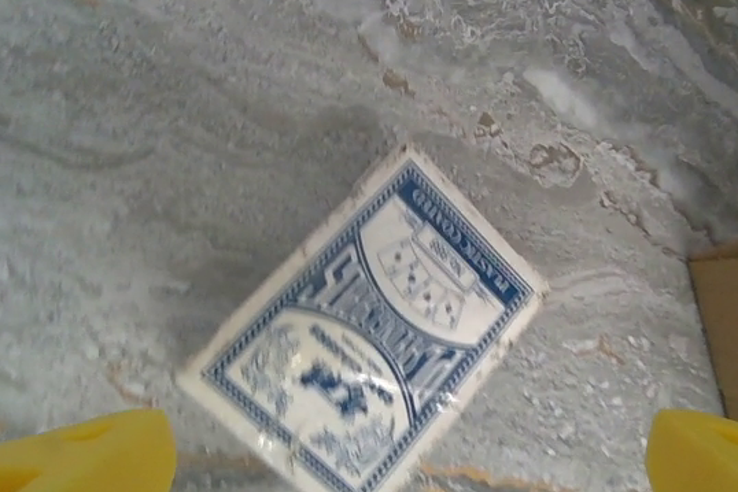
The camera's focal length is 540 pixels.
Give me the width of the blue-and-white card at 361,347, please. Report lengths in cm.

Maybe 8.9 cm.

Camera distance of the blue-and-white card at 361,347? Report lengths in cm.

It's roughly 14.6 cm from the lens.

